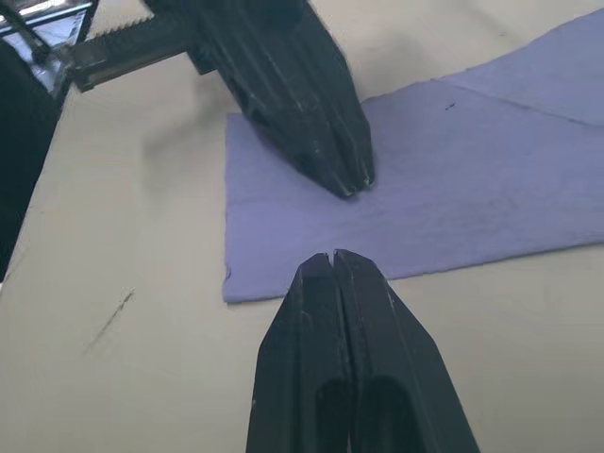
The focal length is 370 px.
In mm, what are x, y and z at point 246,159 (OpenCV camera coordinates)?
(-21, -24, 138)

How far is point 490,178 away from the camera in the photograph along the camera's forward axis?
110 mm

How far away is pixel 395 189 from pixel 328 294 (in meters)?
0.06

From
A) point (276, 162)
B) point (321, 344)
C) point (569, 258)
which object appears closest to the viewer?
point (321, 344)

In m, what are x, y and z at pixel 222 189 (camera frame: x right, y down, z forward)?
(-0.029, -0.012, 0.133)

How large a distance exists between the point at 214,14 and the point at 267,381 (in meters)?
0.11

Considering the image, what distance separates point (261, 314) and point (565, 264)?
0.265ft

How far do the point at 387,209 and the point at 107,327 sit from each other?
0.09m

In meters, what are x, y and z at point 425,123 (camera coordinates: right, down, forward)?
(0.043, -0.035, 0.128)

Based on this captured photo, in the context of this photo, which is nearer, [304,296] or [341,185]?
[304,296]

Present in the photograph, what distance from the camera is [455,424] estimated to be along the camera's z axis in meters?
0.06

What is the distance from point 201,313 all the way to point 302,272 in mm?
42

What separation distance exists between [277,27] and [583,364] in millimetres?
121

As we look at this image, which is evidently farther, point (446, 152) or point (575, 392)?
point (446, 152)

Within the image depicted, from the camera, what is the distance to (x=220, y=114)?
158mm

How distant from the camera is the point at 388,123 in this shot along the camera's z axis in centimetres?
13.2

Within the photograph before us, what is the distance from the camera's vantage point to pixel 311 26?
114 millimetres

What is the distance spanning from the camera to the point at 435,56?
0.487ft

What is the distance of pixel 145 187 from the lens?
14.3 centimetres

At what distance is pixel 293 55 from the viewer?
4.40 inches

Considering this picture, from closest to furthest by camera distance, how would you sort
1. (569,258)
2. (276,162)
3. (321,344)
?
1. (321,344)
2. (569,258)
3. (276,162)

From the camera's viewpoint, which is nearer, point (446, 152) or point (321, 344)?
point (321, 344)

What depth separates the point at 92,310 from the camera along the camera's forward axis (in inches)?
4.63
